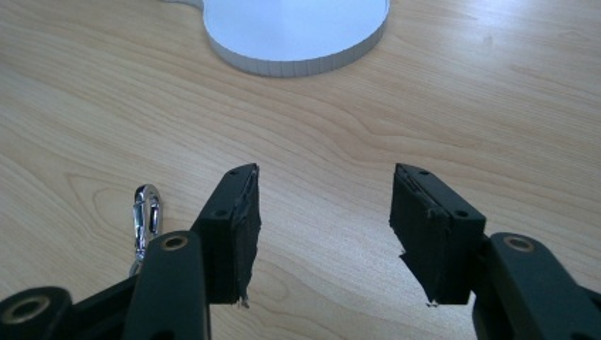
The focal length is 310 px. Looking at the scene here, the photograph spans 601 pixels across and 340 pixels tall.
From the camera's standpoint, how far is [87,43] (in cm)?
29.3

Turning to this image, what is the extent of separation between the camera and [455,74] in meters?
0.237

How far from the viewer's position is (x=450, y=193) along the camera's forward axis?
8.2cm

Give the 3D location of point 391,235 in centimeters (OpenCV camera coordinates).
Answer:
(5.2, 3.7, 17.4)

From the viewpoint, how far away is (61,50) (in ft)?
0.950

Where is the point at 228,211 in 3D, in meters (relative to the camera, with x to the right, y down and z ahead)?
(-0.017, 0.010, 0.073)

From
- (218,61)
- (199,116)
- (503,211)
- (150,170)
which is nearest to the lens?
(503,211)

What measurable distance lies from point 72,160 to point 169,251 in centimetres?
20.7

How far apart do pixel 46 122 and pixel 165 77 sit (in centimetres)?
9.7

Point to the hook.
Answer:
(145, 218)

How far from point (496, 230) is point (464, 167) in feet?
0.138

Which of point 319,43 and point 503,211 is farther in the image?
point 319,43

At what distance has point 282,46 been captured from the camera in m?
0.248

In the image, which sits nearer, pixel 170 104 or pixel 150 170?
pixel 150 170

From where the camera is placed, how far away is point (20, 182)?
212 mm

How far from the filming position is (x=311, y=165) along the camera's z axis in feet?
0.664

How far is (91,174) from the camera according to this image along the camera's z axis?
0.211 meters

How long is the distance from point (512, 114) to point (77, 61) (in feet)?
1.190
